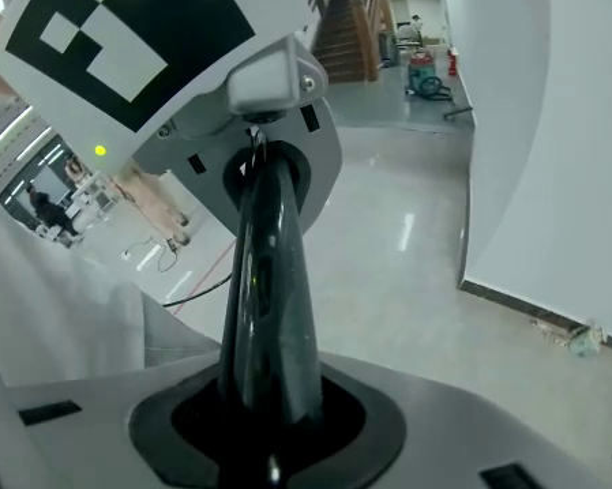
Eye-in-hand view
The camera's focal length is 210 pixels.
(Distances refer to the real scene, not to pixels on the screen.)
The distance of the spot at pixel (393,361) from the spot at pixel (184,199) is about 2.55 metres.
In this image, the depth of the spot at pixel (393,361) is roughly 0.83 metres.
The spot at pixel (357,236) and the spot at pixel (210,266) sit about 1.06 metres from each other.
Relative to the camera, the spot at pixel (315,254) sits at a depth of 1.29 metres.
The spot at pixel (357,236) lies at roughly 1.30 metres from the camera.
Of the spot at pixel (210,266) and the spot at pixel (198,324), the camera is farther from the spot at pixel (210,266).
